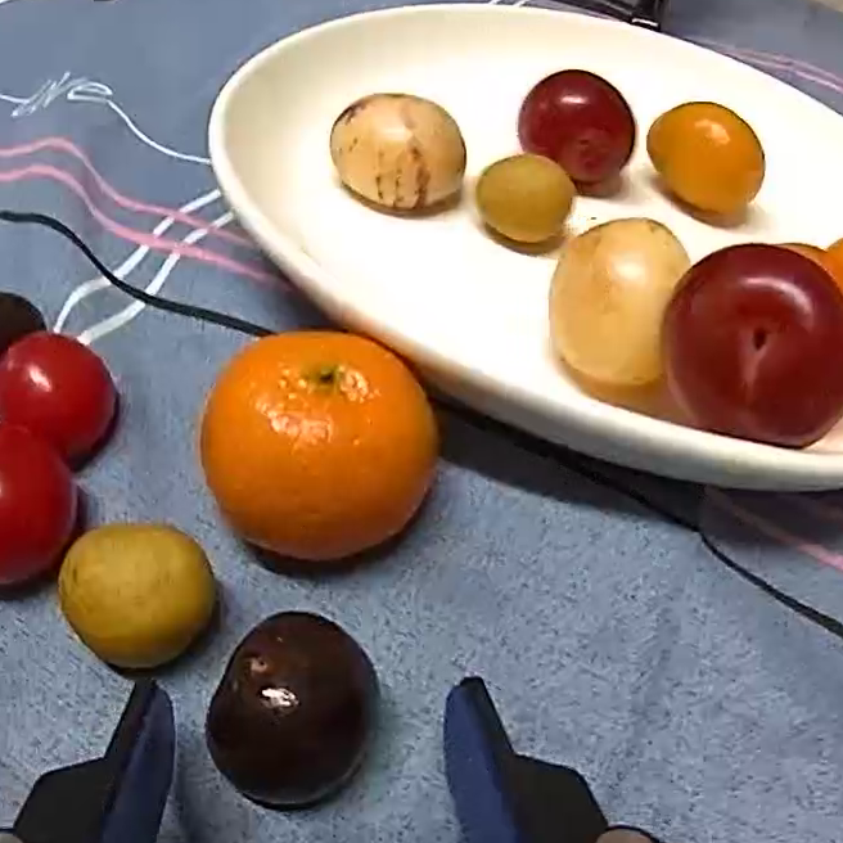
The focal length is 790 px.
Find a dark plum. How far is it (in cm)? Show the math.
Location: (289, 709)
Opposite edges: (252, 802), (336, 625)
Apparent span = √((336 - 252)² + (802 - 625)²) = 196 px
Actual span ≈ 3.1 cm
Depth = focal length · actual span / apparent span = 790 · 3.1 / 196 = 12.5 cm
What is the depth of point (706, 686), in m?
0.130
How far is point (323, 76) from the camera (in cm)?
25.0
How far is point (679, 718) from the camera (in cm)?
12.8
